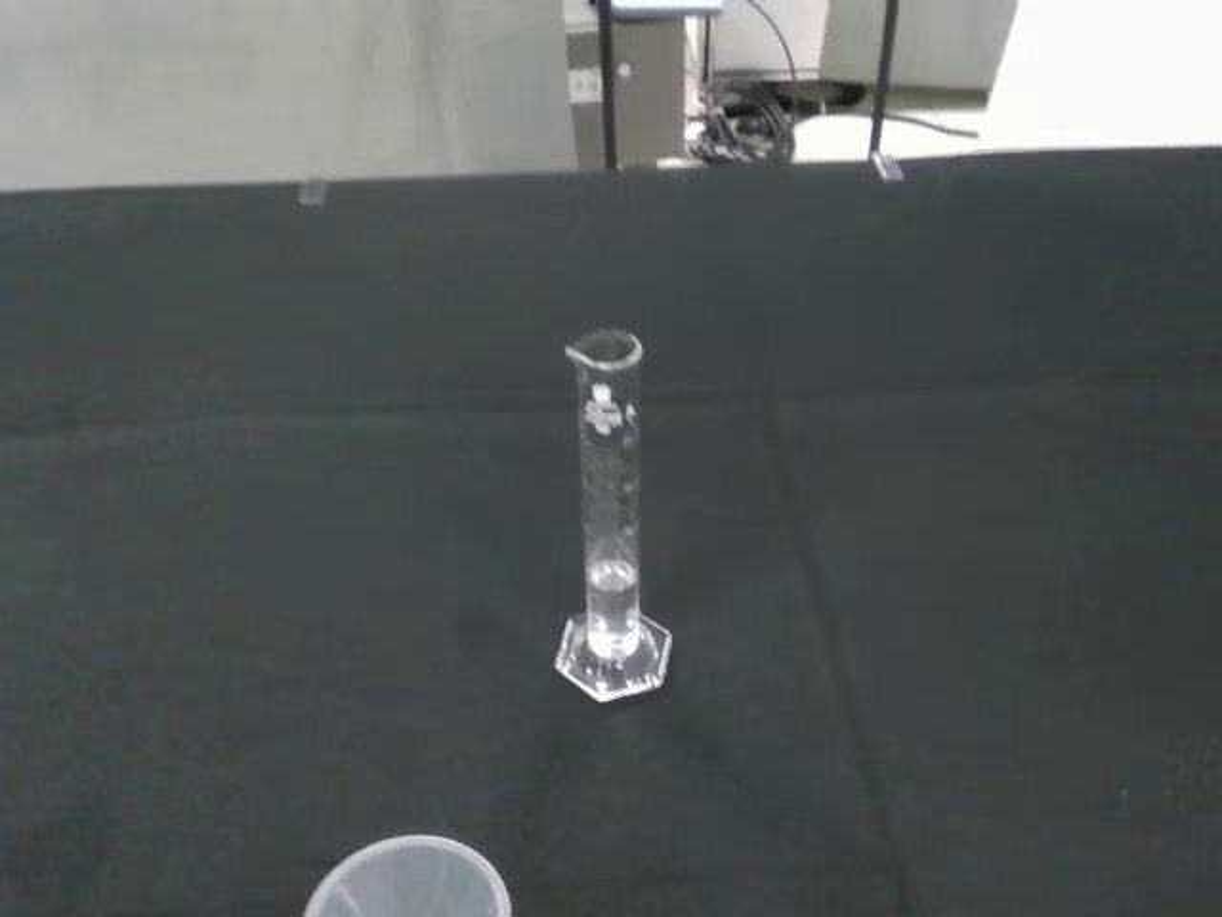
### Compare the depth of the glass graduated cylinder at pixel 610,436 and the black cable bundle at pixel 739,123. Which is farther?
The black cable bundle.

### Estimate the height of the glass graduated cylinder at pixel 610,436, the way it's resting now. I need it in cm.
16.8cm.

